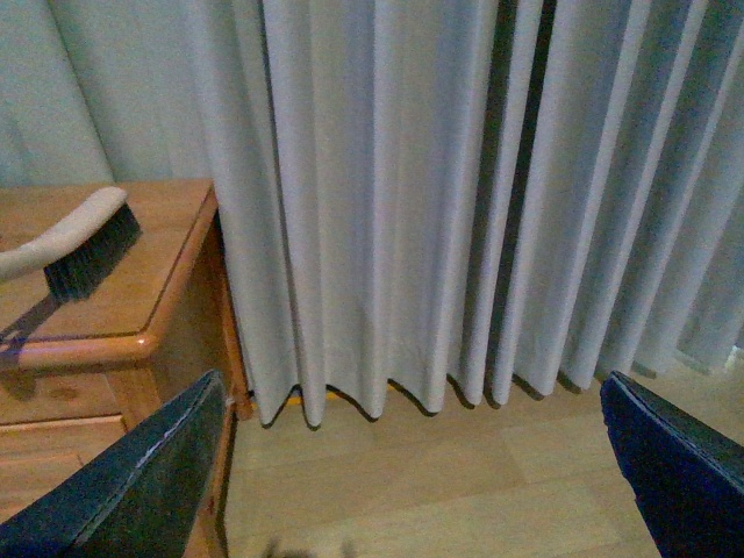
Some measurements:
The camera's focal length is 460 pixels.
side-to-side offset of the smooth pale handle at <63, 238> from fingertips
Don't use digits.
left: two hundred eighty-two millimetres
How far does the TCP still need to travel forward to reach the level of the wooden nightstand at <91, 365>? Don't use digits.
two hundred forty-one millimetres
Say the depth of the smooth pale handle at <63, 238>. Don't use digits.
four hundred six millimetres
